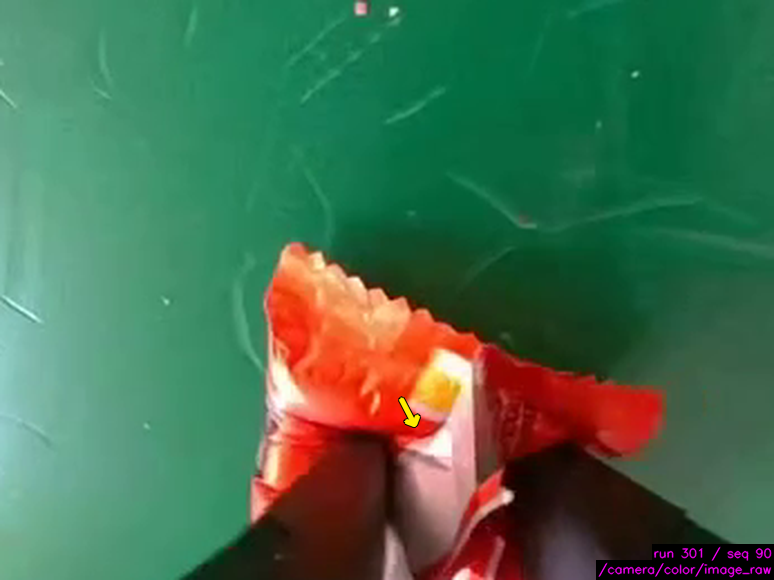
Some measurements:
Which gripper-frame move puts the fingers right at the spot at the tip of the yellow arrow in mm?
7 to the left, 14 up and 17 back
